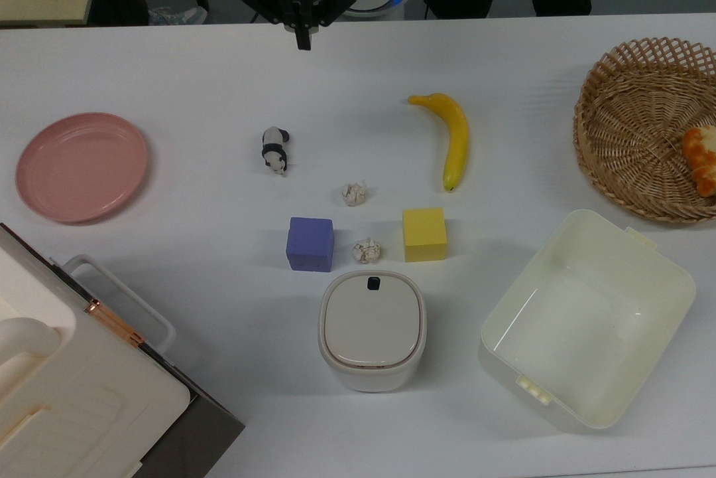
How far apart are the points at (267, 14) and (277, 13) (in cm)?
1.1
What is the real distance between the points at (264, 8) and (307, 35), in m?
0.057
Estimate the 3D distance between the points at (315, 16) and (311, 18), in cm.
0.7
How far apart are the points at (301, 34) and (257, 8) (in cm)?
5.7
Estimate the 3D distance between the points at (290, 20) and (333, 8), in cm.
5.3
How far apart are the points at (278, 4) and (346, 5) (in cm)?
8.1
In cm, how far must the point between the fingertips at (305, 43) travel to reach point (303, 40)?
1.1
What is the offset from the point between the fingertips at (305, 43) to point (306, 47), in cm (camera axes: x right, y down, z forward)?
0.3, 0.8, -1.0
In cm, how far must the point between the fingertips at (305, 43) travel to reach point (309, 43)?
1.9
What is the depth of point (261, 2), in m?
0.619
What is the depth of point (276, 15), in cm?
63.6
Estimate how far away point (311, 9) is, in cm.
61.8
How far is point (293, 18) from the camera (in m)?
0.639
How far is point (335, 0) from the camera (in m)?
0.623
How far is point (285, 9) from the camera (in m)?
0.619
